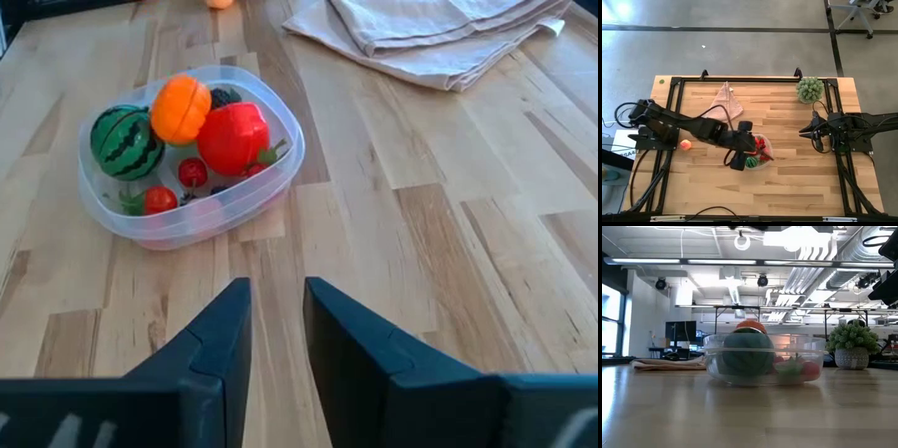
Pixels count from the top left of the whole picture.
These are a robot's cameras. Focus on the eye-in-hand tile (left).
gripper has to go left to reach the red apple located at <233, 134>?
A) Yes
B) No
A
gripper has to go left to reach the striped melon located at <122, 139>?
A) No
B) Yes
B
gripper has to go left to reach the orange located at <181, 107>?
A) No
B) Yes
B
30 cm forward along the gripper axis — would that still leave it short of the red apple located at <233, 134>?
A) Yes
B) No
B
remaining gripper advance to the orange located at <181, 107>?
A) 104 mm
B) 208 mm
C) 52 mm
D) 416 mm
B
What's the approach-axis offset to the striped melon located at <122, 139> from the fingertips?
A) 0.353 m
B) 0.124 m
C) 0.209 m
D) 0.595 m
C
